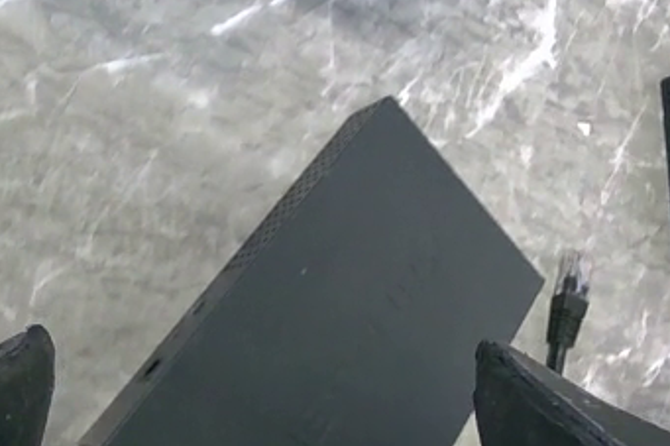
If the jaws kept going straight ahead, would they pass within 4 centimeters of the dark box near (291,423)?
no
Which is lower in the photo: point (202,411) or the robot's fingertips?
point (202,411)
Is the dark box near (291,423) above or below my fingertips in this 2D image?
below
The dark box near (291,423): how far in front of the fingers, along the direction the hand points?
1.3 inches
